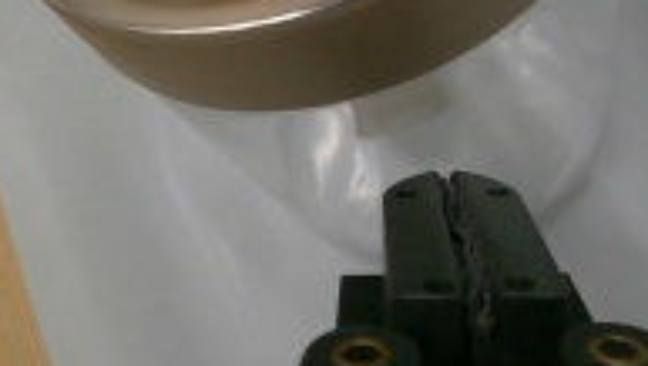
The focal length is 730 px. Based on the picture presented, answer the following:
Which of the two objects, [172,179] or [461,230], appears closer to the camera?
[461,230]

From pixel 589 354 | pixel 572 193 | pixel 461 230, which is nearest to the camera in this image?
pixel 589 354

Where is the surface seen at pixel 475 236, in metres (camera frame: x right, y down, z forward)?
(0.018, 0.006, 0.087)

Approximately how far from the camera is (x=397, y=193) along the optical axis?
105 mm

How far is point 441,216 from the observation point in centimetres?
9.3

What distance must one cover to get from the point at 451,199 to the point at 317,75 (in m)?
0.035

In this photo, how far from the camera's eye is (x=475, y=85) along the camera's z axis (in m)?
0.160

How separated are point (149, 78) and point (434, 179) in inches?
1.82

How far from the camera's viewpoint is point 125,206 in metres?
0.179

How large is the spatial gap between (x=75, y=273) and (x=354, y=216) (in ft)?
0.224

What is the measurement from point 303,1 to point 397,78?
0.046 feet

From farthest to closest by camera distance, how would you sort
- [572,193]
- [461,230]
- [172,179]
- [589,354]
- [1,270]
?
[1,270] → [172,179] → [572,193] → [461,230] → [589,354]

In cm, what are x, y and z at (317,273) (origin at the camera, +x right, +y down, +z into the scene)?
(-0.1, 1.9, 15.6)

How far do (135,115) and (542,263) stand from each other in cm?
13.2

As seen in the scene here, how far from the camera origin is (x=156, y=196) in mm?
177

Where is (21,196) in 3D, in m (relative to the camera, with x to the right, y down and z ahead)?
(-0.075, 0.003, 0.189)

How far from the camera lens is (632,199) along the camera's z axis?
141mm

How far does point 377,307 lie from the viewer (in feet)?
0.286

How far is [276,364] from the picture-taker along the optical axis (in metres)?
0.153

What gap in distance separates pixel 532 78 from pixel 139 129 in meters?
0.096

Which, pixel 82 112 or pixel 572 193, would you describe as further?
pixel 82 112

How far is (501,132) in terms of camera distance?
6.03 inches
